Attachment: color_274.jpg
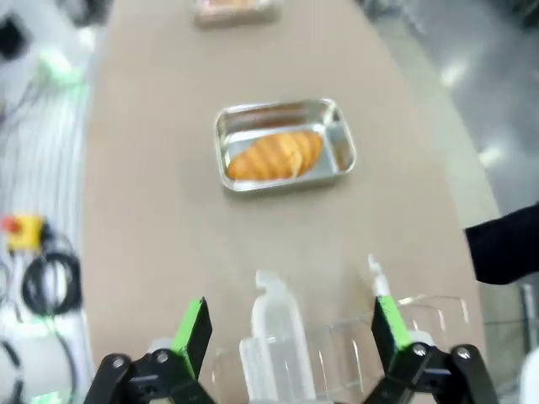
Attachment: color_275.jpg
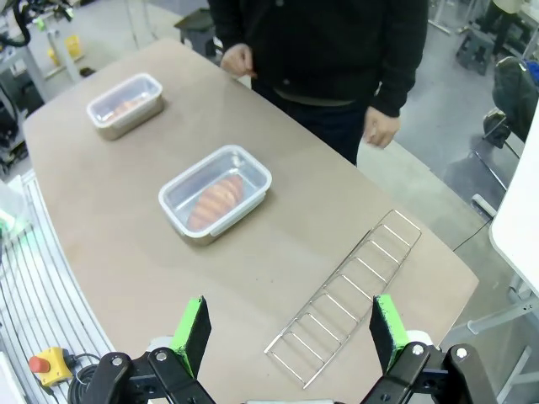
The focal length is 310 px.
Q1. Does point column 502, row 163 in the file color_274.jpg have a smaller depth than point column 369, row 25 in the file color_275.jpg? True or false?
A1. false

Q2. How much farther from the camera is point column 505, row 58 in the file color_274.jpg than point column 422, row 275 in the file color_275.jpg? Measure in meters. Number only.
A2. 1.446

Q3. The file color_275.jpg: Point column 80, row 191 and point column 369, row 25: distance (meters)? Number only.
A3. 0.720

